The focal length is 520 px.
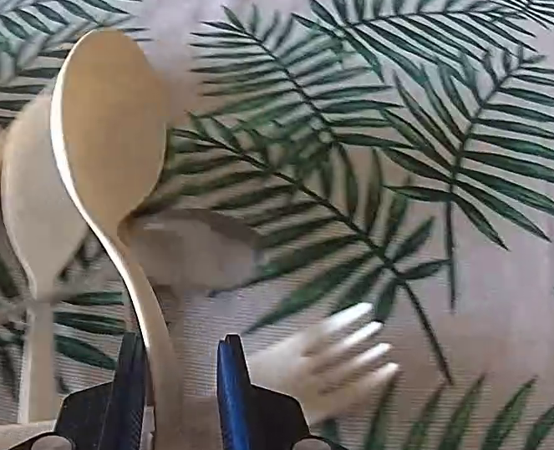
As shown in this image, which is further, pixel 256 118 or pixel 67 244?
pixel 256 118

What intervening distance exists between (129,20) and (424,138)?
0.484 ft

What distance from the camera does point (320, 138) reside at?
18.6 centimetres

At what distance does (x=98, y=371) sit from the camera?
134 mm

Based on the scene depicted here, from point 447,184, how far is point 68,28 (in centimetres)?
18.7

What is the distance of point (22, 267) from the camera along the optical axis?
0.497 ft

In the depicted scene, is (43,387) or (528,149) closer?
(43,387)

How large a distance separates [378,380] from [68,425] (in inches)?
3.28

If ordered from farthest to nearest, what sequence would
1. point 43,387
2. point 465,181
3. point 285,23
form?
point 285,23
point 465,181
point 43,387

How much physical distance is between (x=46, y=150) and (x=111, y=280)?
4.8 cm

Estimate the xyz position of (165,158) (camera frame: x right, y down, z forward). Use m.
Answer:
(-0.039, -0.024, 0.178)

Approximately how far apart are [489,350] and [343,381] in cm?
4.7

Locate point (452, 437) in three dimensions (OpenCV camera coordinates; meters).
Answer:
(0.050, 0.057, 0.127)

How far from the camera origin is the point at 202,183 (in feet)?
0.56

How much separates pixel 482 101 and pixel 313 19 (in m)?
0.09

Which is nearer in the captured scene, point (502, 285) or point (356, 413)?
point (356, 413)

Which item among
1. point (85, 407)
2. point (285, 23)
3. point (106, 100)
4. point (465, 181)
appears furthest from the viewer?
point (285, 23)

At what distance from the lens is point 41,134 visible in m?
0.15

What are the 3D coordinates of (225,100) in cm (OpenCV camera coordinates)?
(-1.9, -4.8, 19.6)

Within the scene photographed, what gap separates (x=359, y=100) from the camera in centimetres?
19.7

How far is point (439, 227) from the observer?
16.5 cm

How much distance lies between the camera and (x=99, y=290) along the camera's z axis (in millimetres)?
148

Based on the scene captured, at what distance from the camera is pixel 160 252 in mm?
157
